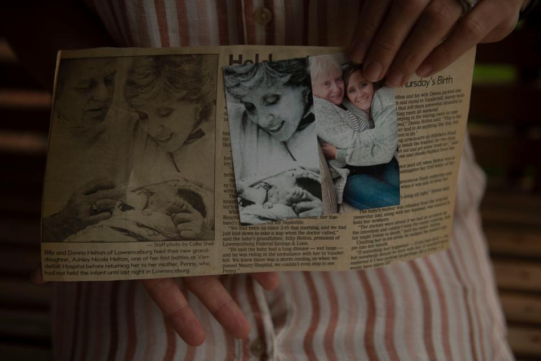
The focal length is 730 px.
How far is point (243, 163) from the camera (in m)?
0.444
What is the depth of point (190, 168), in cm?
44.8
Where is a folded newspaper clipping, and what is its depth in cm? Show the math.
Location: (244, 164)
Endpoints: (48, 171), (460, 154)
Size in pixels = sqrt((460 - 48)**2 + (171 - 154)**2) = 412 px
Physical size ~ 25.5 cm
Depth = focal length * physical size / size in pixels = 730 * 25.5 / 412 = 45.2 cm
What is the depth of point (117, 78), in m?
0.451
